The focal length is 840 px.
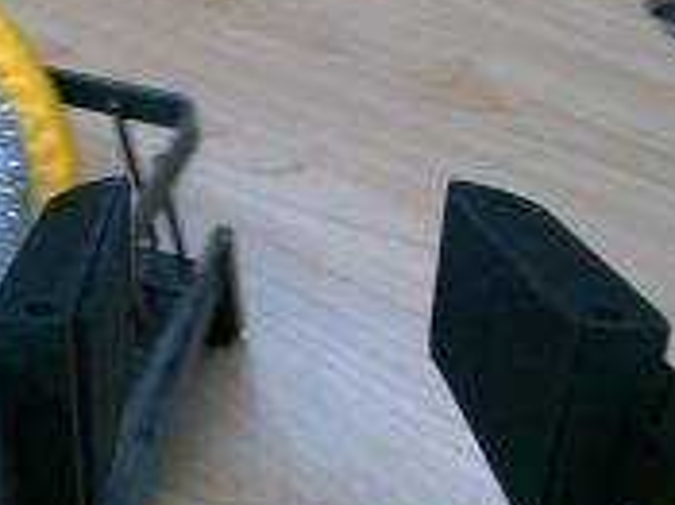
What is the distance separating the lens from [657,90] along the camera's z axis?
0.317m

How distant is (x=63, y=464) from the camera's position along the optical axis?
74 mm

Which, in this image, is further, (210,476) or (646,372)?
(210,476)

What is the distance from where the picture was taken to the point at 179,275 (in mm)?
231

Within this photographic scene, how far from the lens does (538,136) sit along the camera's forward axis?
0.305 m

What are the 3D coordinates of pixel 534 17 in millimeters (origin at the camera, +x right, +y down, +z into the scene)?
(76, -93, 340)

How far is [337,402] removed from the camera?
0.810 ft

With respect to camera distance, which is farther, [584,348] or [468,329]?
[468,329]

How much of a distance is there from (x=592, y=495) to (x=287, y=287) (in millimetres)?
190

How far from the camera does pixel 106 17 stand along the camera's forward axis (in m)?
0.345

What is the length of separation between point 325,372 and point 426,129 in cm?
10.3

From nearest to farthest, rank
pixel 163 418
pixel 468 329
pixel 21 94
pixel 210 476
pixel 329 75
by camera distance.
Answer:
1. pixel 468 329
2. pixel 21 94
3. pixel 163 418
4. pixel 210 476
5. pixel 329 75

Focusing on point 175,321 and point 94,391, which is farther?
point 175,321

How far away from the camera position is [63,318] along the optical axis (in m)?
0.071

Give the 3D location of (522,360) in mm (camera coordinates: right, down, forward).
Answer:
(18, 11, 87)

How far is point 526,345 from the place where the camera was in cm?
8.5

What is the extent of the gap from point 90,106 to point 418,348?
125 mm

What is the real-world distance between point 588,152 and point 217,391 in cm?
15.1

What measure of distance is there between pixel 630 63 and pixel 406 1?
0.291ft

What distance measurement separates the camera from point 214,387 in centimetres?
24.9

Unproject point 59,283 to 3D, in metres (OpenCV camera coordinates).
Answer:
(-0.026, 0.003, 0.077)

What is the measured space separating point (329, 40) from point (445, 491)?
18.2 centimetres

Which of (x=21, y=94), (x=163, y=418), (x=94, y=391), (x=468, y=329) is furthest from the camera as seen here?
(x=163, y=418)
